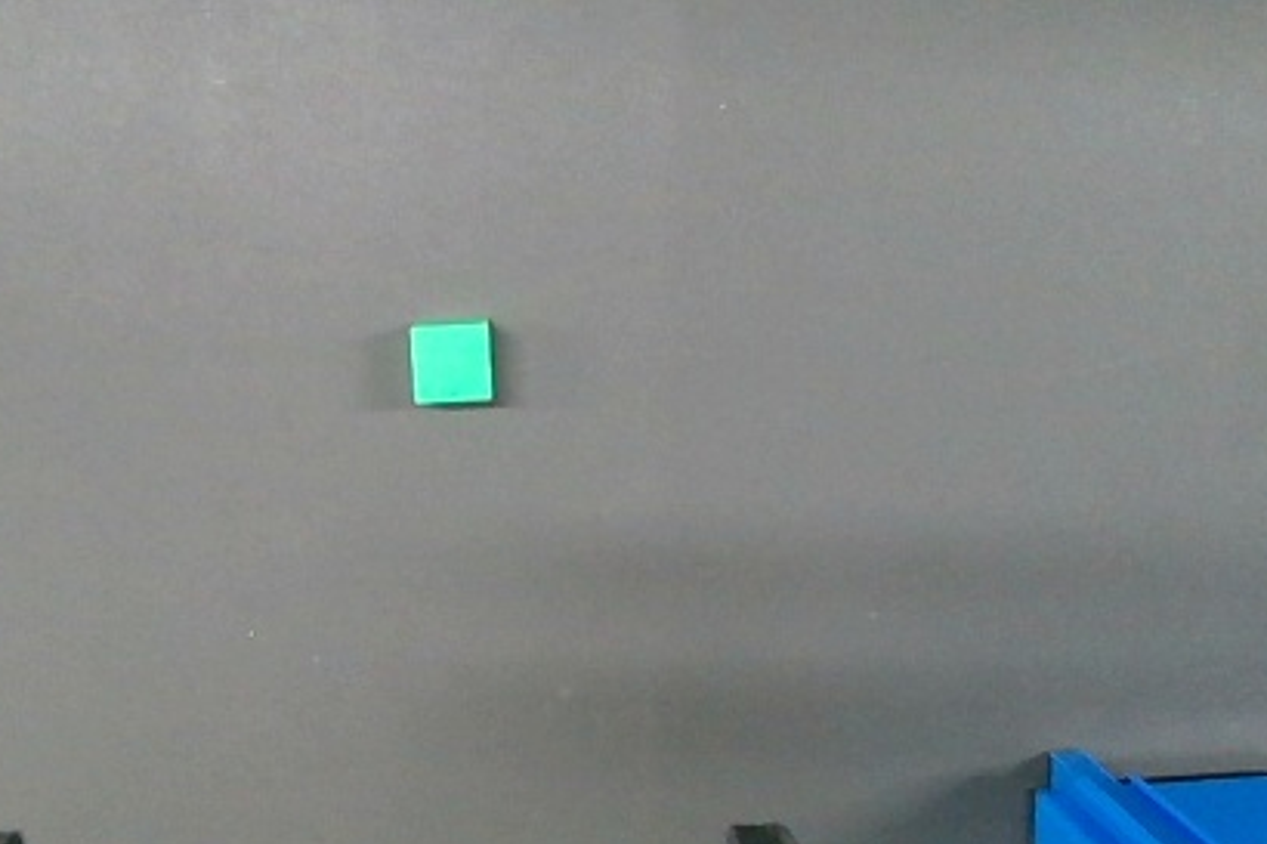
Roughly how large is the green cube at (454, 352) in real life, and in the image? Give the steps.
True size ≈ 4.0 cm
Edge pixels: (454, 319), (454, 406)
Size in pixels = 406 − 319 = 87 px
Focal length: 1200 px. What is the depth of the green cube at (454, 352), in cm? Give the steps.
Distance = focal length × true size ÷ size in pixels = 1200 × 4.0 ÷ 87 = 55.2 cm
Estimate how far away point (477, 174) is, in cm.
56.0
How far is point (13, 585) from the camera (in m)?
0.59
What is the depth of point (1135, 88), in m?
0.55
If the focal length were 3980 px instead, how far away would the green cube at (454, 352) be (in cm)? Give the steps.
Distance = focal length × true size ÷ size in pixels = 3980 × 4.0 ÷ 87 = 183.0 cm
